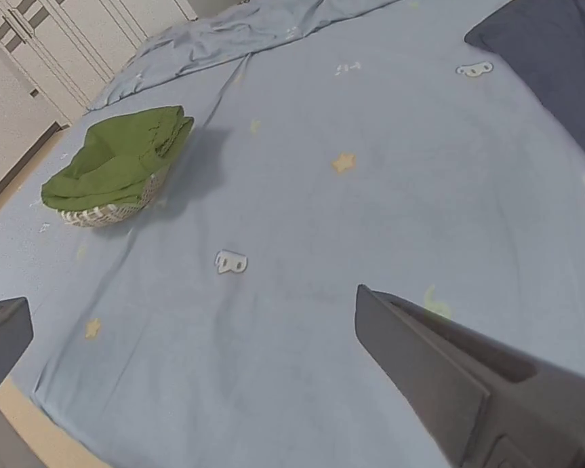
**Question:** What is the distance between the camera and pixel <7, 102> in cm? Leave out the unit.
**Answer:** 248.1

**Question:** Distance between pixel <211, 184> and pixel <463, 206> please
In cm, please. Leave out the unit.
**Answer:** 37.1

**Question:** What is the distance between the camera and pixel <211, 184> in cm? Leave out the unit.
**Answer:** 56.7

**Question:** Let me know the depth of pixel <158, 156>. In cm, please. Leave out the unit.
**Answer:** 52.8

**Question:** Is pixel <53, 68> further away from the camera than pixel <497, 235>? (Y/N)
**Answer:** Y

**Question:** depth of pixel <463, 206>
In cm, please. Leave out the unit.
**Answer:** 36.7

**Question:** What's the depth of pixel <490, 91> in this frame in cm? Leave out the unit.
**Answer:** 43.1

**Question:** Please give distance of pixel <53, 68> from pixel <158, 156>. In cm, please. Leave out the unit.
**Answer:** 201.7

